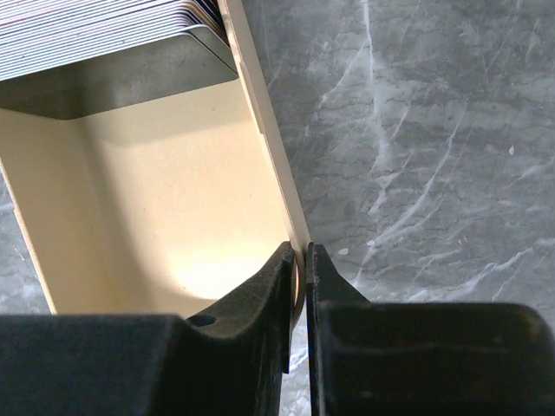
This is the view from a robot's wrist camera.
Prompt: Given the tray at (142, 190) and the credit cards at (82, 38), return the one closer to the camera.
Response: the credit cards

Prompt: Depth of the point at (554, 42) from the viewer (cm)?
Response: 14.7 centimeters

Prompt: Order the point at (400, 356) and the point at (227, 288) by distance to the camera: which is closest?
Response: the point at (400, 356)

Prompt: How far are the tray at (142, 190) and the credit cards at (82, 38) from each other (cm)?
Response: 7.7 centimeters

